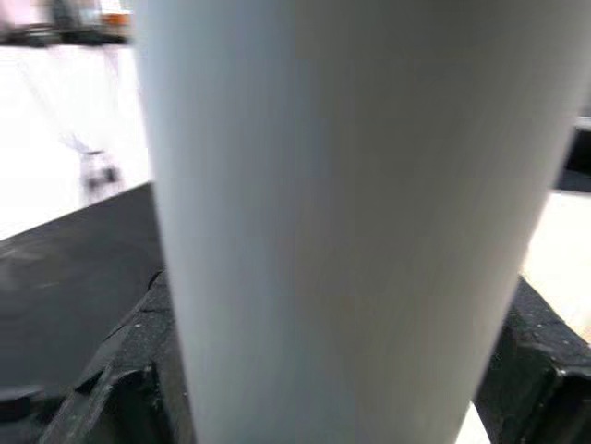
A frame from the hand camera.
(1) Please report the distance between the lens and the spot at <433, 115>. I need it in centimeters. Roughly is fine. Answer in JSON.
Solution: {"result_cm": 4}
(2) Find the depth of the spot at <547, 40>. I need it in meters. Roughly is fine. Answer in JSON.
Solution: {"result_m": 0.04}
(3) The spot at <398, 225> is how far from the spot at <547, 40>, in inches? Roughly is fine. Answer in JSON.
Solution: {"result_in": 1}
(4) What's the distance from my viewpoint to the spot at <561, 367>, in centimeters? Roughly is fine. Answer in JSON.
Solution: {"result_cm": 6}
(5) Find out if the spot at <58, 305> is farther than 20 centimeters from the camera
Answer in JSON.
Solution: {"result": true}
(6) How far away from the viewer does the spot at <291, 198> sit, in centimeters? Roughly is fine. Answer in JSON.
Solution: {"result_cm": 5}
